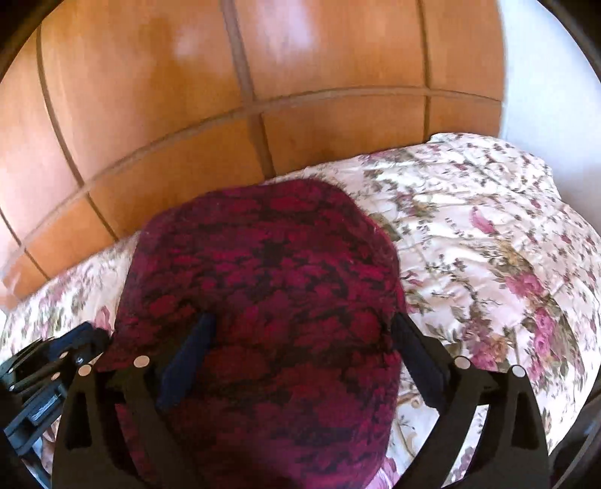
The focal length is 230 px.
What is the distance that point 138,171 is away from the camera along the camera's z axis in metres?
0.28

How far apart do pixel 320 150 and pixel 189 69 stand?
0.24 meters

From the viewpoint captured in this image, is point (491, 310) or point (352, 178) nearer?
point (491, 310)

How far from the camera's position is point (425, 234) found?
219mm

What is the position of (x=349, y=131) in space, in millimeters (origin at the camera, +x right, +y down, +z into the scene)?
(80, -192, 334)

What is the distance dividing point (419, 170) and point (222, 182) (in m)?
0.30

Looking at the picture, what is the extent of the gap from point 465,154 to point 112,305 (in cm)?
57.7

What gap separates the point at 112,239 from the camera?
34.4cm

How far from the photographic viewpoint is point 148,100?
22.0 centimetres

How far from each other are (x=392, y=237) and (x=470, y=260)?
8.8 cm

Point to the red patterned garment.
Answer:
(263, 301)

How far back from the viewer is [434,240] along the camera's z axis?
21.1 cm

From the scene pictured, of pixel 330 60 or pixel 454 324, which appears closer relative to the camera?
pixel 454 324

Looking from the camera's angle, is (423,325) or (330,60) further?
(330,60)

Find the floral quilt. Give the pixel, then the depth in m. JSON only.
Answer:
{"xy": [488, 233], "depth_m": 0.195}

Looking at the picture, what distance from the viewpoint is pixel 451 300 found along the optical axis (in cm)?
16.4

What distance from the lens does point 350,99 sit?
29.5cm

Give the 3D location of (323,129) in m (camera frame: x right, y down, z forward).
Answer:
(0.037, -0.189, 0.324)

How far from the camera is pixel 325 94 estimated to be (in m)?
0.28
